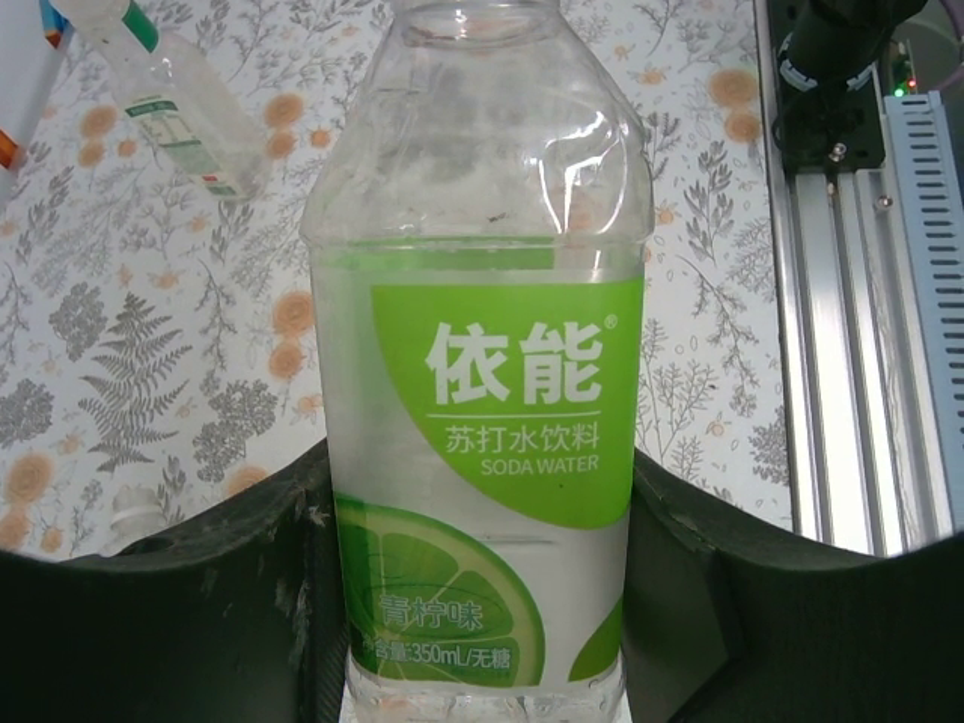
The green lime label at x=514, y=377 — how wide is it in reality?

Around 0.037 metres.

